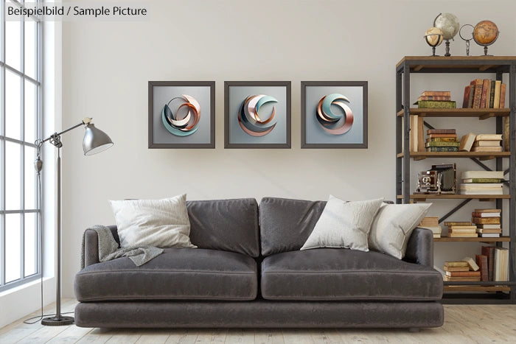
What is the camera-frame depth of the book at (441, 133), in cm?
482.4
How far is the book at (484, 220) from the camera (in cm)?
480.1
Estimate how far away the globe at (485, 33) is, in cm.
490.6
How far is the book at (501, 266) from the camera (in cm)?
481.6
